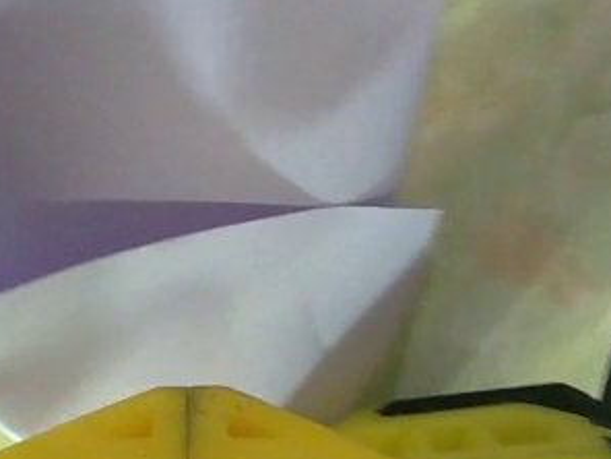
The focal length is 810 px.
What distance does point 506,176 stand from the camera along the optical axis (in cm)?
18.0

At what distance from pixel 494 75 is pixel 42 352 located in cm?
10.4

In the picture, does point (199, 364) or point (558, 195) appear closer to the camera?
point (199, 364)

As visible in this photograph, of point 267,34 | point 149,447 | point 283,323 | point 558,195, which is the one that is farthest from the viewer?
point 558,195

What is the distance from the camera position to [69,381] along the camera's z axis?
0.106 meters

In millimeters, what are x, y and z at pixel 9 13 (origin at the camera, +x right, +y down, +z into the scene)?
(-32, -23, 83)

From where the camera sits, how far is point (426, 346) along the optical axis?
17.7 cm

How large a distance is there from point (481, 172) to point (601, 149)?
56 millimetres

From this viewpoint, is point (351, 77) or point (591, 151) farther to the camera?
point (591, 151)

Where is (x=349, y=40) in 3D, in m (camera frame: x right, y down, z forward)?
(0.007, -0.030, 0.127)

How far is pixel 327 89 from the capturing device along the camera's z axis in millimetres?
127

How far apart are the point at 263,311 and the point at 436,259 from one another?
5.1cm

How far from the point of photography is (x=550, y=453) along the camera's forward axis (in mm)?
141

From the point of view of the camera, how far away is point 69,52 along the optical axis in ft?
0.296

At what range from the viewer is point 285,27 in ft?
0.380

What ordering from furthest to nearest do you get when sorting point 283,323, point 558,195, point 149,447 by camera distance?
point 558,195, point 283,323, point 149,447

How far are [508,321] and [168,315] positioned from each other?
4.33 inches

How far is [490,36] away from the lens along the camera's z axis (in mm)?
157

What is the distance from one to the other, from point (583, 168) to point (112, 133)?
14.2 centimetres

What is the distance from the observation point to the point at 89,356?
108 mm

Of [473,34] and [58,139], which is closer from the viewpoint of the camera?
[58,139]

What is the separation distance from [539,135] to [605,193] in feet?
0.156

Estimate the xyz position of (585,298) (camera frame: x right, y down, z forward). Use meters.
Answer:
(0.074, 0.018, 0.235)
